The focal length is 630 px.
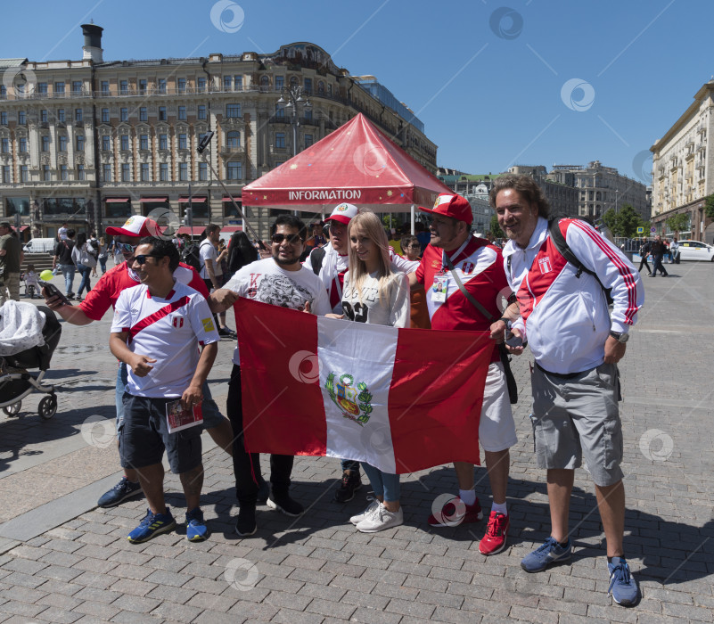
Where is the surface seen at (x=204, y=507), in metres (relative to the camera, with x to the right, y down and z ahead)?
(-1.00, 1.28, 4.15)

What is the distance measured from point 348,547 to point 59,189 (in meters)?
71.9

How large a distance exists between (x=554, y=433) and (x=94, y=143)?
70.7m

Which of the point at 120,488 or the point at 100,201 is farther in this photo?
the point at 100,201

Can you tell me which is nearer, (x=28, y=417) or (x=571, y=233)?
(x=571, y=233)

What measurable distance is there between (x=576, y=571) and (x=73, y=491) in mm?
3229

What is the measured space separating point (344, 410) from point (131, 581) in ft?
4.79

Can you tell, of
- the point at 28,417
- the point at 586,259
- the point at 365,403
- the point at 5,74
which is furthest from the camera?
the point at 5,74

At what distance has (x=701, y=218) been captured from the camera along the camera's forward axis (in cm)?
7481

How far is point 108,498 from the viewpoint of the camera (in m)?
4.12

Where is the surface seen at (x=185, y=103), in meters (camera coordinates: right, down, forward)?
(-17.36, -21.12, 64.25)

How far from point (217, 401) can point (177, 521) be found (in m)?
2.72

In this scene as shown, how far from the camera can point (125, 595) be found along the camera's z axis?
308 cm

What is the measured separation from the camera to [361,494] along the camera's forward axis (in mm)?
4387

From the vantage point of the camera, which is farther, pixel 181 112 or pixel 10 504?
pixel 181 112

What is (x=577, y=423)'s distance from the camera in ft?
10.4

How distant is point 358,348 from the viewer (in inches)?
149

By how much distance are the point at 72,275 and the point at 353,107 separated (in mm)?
57965

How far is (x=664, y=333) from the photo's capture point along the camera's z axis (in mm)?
11586

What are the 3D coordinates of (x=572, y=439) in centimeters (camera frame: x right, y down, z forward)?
(111, 66, 325)

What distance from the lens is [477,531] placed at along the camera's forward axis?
3.77 meters

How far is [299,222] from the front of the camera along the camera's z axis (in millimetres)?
3875

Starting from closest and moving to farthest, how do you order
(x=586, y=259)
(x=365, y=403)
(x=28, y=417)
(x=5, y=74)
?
(x=586, y=259) → (x=365, y=403) → (x=28, y=417) → (x=5, y=74)
